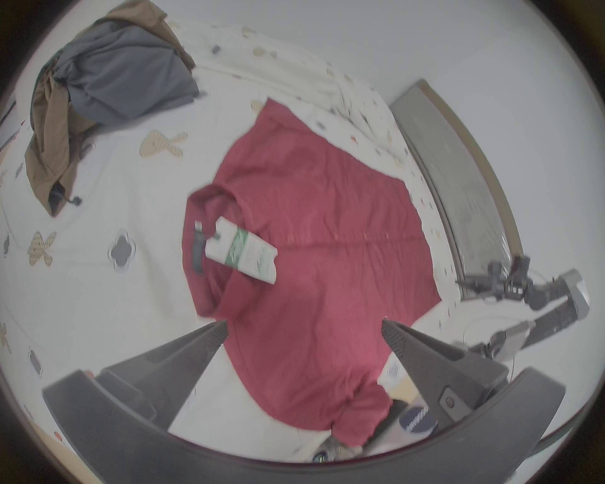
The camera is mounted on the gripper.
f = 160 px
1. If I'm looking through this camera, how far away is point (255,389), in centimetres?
I'd say 16.0 centimetres.
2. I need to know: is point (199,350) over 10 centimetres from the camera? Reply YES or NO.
NO.
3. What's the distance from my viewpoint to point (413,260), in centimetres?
Estimated at 43.4 centimetres.
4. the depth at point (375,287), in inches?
The camera is 12.6 inches from point (375,287).
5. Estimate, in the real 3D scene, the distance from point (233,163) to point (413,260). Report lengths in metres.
0.517 metres
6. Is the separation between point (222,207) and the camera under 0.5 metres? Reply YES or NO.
YES.
